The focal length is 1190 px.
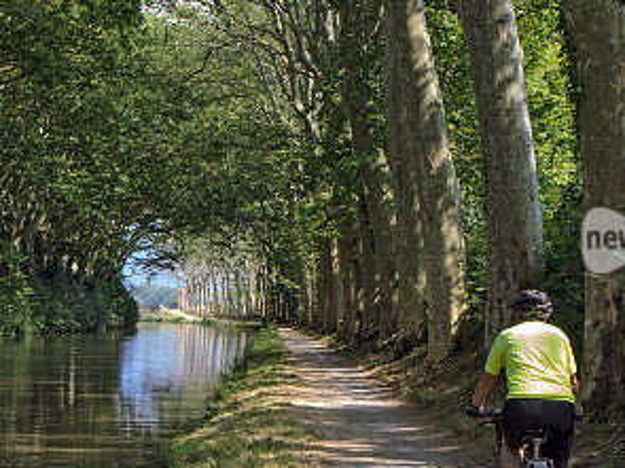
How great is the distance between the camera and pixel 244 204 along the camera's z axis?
2193 inches

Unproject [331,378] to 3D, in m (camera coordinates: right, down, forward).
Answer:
(0.39, 3.09, 25.57)

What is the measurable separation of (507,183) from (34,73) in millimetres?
16281

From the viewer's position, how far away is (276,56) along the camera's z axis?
139 ft

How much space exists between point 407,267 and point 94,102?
20.6 meters

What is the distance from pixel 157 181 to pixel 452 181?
122 ft

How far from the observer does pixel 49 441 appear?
16803mm

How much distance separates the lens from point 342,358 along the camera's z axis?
109ft

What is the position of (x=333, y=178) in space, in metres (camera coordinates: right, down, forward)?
(0.50, -1.37, 29.74)

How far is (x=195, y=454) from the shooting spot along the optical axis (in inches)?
538

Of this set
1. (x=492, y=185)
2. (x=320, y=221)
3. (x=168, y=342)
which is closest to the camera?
(x=492, y=185)

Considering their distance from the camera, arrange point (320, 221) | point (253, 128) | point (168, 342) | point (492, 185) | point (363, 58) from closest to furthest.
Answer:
point (492, 185) → point (363, 58) → point (320, 221) → point (253, 128) → point (168, 342)

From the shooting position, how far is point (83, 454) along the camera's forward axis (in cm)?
1566

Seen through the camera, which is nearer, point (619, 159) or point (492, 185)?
point (619, 159)

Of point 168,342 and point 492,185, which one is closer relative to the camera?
point 492,185

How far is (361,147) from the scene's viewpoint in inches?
1142

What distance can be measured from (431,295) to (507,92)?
626 cm

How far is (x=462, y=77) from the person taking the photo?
27907 millimetres

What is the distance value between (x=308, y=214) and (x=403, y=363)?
18.0 m

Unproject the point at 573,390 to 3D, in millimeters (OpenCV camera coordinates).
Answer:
(1619, 982, 7611)

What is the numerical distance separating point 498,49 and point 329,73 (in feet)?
53.9

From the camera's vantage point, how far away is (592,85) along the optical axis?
1232cm

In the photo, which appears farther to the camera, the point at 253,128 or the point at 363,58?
the point at 253,128
